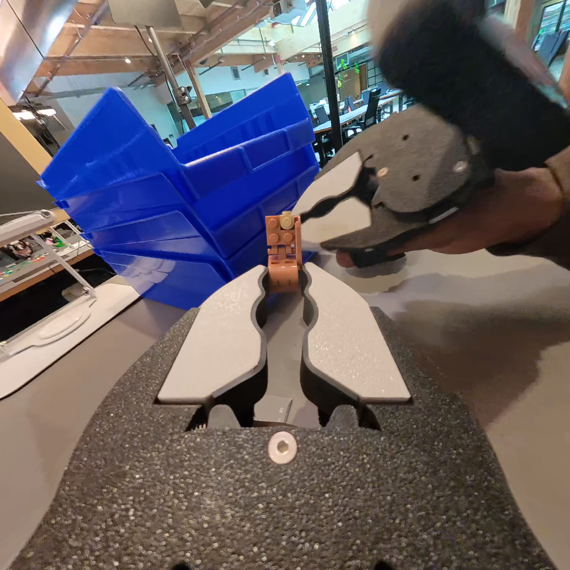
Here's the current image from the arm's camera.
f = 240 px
z offset the grey table at pixel [462, 324] from the small brown lego assembly at pixel [282, 246] = 7.5cm
point [215, 243] camera distance = 19.8cm
lens-to-point [41, 493] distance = 19.0cm
further back: point [210, 213] or point [362, 569] = Point [210, 213]
dist the grey table at pixel [462, 324] to point [41, 493] = 37.8cm
